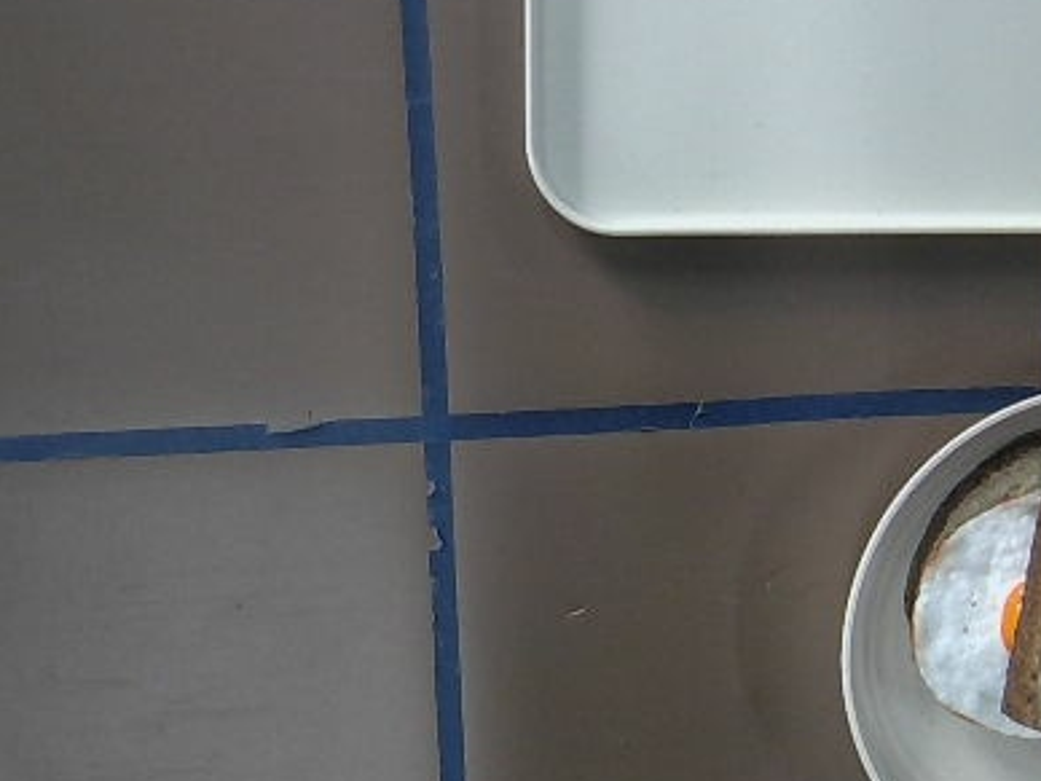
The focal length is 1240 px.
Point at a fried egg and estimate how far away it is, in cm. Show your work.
Position in the image: (969, 605)
Opposite edges: (975, 520), (980, 724)
Size in pixels = sqrt((980 - 975)^2 + (724 - 520)^2) = 204 px
Real size: about 7.7 cm
Distance from the camera = focal length * real size / size in pixels = 1240 * 7.7 / 204 = 46.8 cm
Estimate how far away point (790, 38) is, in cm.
46.3
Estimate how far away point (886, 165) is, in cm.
46.8
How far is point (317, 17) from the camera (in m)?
0.458
